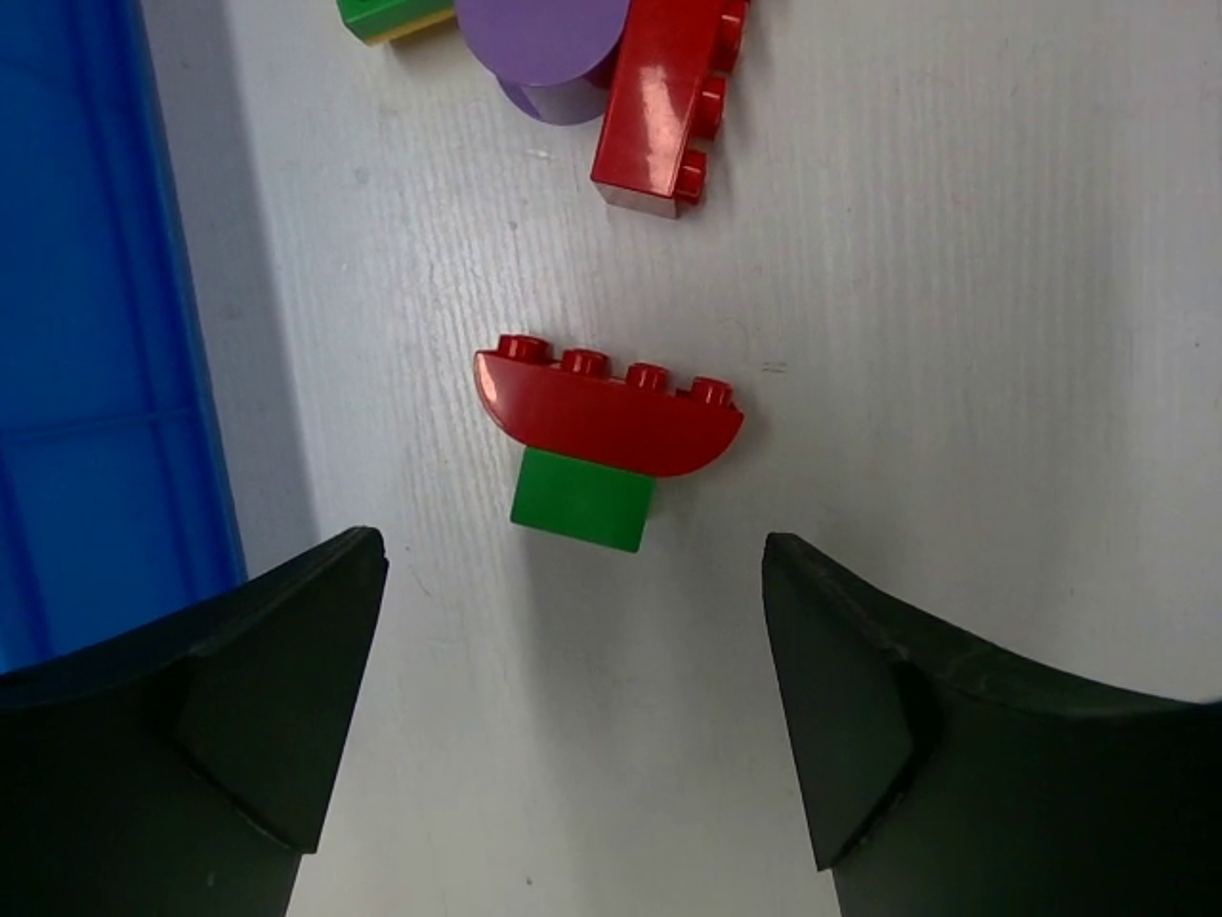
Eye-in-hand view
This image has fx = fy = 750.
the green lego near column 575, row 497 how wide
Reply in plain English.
Somewhere near 0.019 meters.
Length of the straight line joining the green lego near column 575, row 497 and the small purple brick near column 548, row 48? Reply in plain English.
~0.100 meters
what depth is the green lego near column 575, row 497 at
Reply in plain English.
Roughly 0.180 meters.
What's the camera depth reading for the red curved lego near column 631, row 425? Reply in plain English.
Around 0.174 meters.
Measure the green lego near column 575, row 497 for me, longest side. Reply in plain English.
Maybe 0.032 meters.
